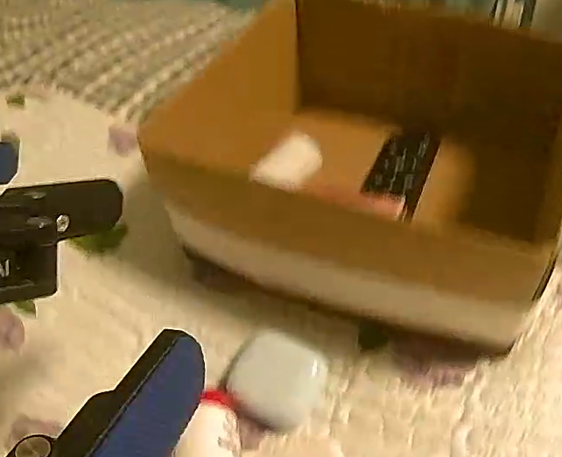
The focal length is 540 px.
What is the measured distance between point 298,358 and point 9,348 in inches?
6.99

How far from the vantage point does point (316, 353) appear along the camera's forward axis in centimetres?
28.3

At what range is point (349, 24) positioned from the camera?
36.3 centimetres

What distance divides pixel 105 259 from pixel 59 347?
6.9cm

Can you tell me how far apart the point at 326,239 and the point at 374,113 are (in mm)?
194

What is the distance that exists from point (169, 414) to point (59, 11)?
71.3cm

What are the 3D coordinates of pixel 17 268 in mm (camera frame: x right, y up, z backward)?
(-71, -12, -131)

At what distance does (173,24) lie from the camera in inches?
22.86

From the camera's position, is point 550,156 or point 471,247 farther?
point 550,156

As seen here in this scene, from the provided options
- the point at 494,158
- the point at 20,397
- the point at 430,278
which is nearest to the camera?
the point at 430,278

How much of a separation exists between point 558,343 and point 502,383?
43mm

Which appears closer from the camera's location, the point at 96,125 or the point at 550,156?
the point at 550,156

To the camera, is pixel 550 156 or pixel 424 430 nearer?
pixel 424 430

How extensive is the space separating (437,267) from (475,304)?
0.031 m

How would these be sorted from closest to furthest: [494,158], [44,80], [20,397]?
[20,397] → [494,158] → [44,80]

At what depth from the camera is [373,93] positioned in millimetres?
397

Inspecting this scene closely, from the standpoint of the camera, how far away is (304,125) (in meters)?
0.415

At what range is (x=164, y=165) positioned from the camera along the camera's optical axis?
0.883 ft

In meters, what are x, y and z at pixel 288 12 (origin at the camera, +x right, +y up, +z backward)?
(0.000, 0.152, -0.365)

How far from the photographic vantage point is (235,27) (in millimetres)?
569

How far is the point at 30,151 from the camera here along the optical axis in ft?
1.392

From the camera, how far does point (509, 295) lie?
8.93 inches

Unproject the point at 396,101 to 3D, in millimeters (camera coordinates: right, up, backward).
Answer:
(86, 96, -393)
